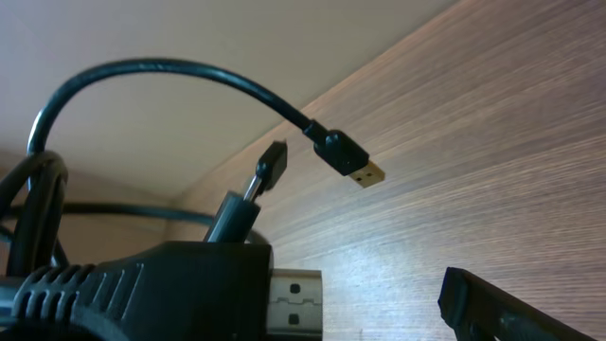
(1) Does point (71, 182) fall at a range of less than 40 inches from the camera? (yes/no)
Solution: yes
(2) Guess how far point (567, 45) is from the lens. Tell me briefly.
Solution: 10.9 inches or so.
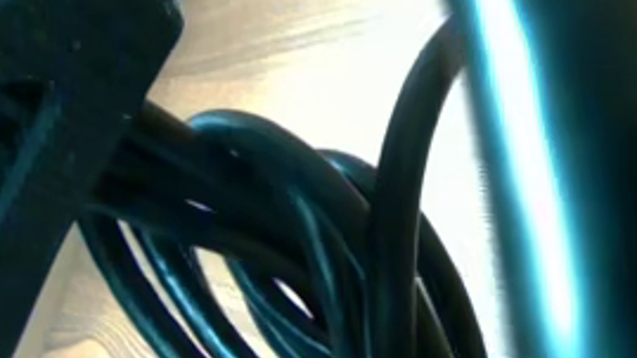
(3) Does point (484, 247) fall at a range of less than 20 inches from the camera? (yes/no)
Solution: yes
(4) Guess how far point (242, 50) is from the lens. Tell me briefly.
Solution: 28.2 inches or so.
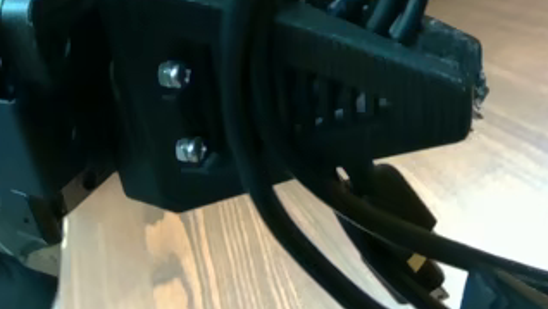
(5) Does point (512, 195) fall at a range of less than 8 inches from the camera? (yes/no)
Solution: no
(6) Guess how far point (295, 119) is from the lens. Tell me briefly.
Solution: 5.0 inches or so.
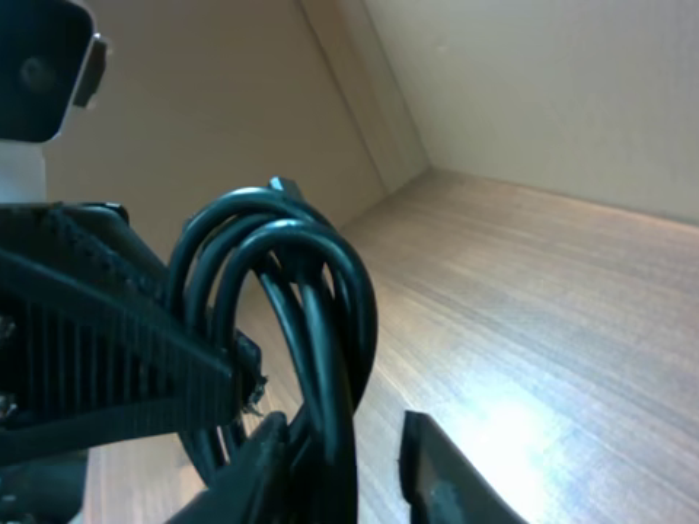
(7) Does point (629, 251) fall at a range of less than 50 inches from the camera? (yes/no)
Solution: yes
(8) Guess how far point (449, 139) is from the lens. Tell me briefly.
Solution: 34.1 inches or so.
